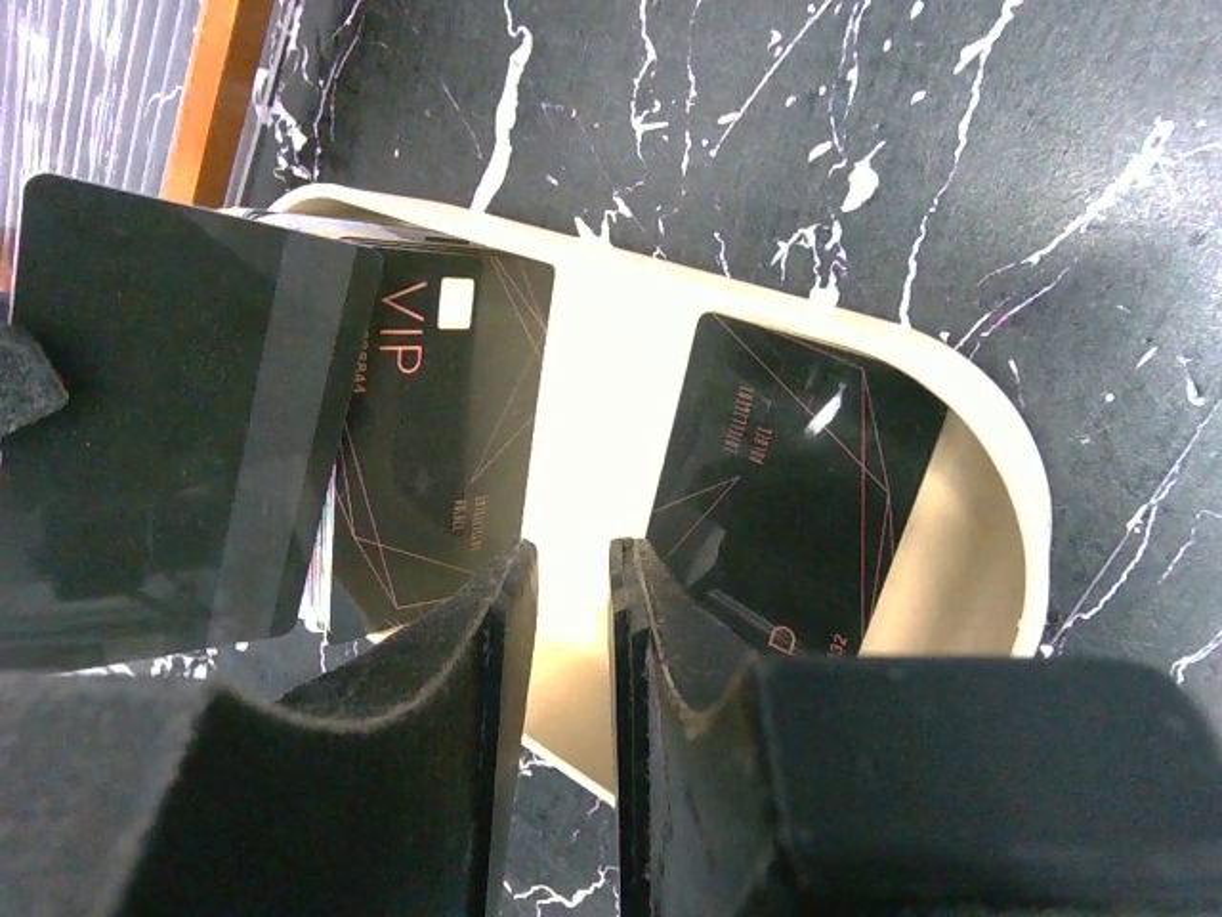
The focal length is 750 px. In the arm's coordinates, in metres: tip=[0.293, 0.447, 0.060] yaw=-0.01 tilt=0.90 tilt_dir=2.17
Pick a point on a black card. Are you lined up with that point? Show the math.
Black card: pixel (804, 440)
Going straight down, the gripper lands at: (657, 517)
Gap right in the picture: about 0.035 m
Gap up in the picture: about 0.021 m
Picture right, in the arm's axes = (cos(yaw), sin(yaw)) = (cos(-0.01), sin(-0.01)) = (1.000, -0.010)
Picture up, in the arm's axes = (-sin(yaw), cos(yaw)) = (0.010, 1.000)
Move = gap right * picture right + gap up * picture up = 0.035 * (1.000, -0.010) + 0.021 * (0.010, 1.000) = (0.035, 0.021) m
New position = tip + move = (0.293, 0.447) + (0.035, 0.021) = (0.328, 0.468) m
Distance to move = sqrt(0.035^2 + 0.021^2) = 0.041 m
Lined up (within 0.02 m)? 0.041 >= 0.02, so no
